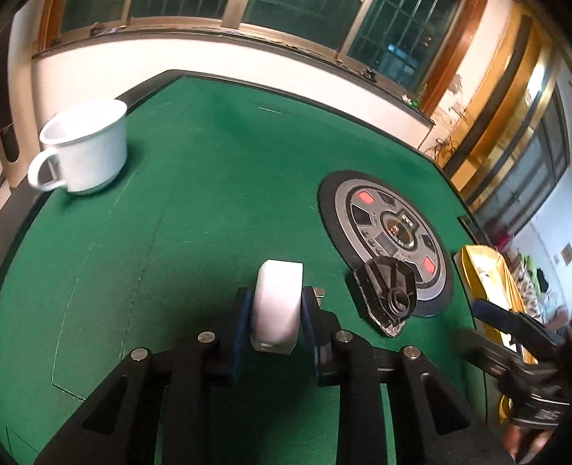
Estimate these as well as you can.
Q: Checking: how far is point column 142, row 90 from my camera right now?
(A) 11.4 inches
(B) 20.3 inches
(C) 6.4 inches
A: (A) 11.4 inches
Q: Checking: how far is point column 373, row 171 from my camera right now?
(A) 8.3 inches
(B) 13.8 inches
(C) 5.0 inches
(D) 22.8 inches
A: (B) 13.8 inches
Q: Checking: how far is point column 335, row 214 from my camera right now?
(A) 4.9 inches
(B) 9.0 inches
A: (B) 9.0 inches
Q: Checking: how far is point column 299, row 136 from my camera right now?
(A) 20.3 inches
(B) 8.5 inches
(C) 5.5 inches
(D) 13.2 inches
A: (D) 13.2 inches
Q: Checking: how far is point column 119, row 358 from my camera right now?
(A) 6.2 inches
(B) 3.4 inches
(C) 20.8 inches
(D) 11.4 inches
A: (B) 3.4 inches
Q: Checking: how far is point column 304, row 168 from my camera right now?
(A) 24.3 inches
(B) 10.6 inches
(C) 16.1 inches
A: (B) 10.6 inches
